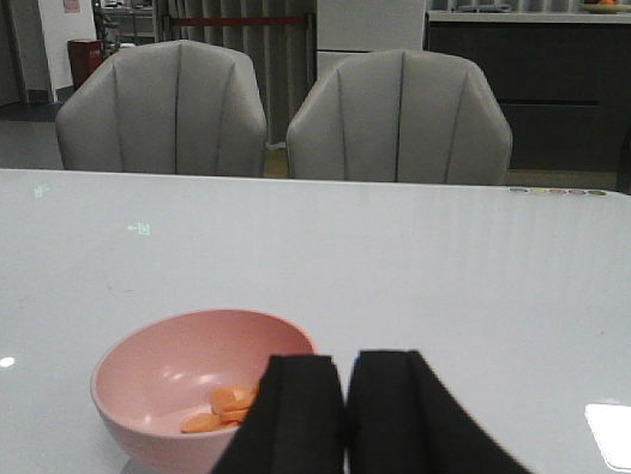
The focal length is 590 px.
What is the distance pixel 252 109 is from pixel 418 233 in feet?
2.33

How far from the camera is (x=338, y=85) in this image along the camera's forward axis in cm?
132.6

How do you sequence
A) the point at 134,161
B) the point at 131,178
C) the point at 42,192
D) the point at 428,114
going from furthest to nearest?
the point at 134,161, the point at 428,114, the point at 131,178, the point at 42,192

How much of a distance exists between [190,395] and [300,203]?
0.45 meters

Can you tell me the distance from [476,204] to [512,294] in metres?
0.27

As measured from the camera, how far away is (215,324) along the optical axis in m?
0.43

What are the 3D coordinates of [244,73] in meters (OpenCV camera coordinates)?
(-0.165, -0.378, 1.376)

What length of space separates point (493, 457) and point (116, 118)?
4.781ft

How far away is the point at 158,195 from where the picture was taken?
2.820 ft

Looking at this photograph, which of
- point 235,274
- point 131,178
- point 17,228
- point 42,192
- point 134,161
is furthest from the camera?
point 134,161

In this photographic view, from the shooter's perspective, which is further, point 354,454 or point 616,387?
point 616,387

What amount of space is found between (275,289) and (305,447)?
50.2 centimetres

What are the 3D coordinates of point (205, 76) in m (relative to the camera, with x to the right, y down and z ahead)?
(-0.258, -0.379, 1.403)

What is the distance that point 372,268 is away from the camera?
0.63 metres

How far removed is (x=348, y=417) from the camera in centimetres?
10.3

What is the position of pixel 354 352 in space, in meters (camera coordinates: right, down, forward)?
(0.032, 0.095, 0.485)

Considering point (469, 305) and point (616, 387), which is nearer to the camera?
point (616, 387)

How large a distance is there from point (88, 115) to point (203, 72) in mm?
279

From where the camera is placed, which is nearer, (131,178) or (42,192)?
(42,192)

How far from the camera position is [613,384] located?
445 millimetres

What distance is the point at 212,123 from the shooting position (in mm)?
1400

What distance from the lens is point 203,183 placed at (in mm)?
916

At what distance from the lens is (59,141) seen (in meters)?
1.36
